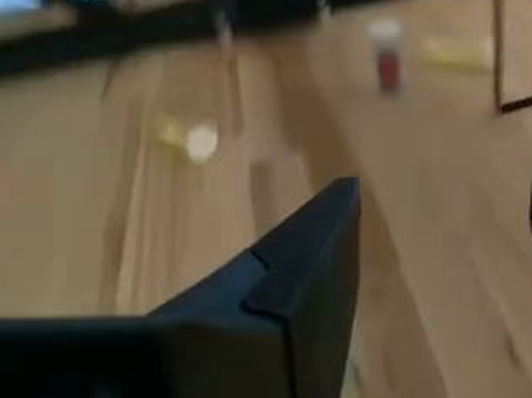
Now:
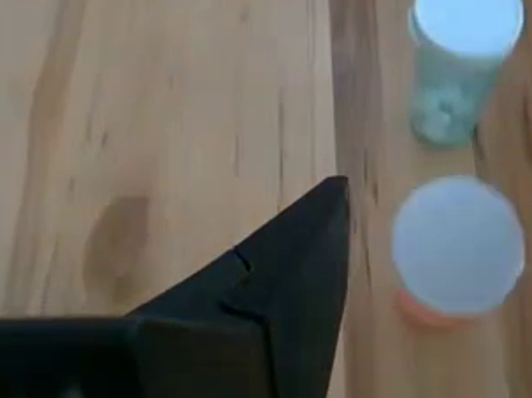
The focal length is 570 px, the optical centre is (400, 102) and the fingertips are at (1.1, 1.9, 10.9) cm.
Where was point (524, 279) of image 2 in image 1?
out of view
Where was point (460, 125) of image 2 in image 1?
[354, 373]
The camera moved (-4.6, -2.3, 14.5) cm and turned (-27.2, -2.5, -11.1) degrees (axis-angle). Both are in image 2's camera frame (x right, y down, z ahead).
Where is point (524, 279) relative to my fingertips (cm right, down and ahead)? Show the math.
Same point in image 1: out of view, so can't triangulate
Depth ≈ 16.7 cm
Right of the camera = (x - centre x) · depth / focal length = (524 - 400) · 16.7 / 570 = 3.6 cm
Down from the camera = (y - centre y) · depth / focal length = (279 - 102) · 16.7 / 570 = 5.2 cm
From the fingertips = (right, down, depth) - fingertips = (3.6, 5.2, 16.7) - (1.1, 1.9, 10.9) = (2.5, 3.3, 5.8) cm
Between the fingers? no
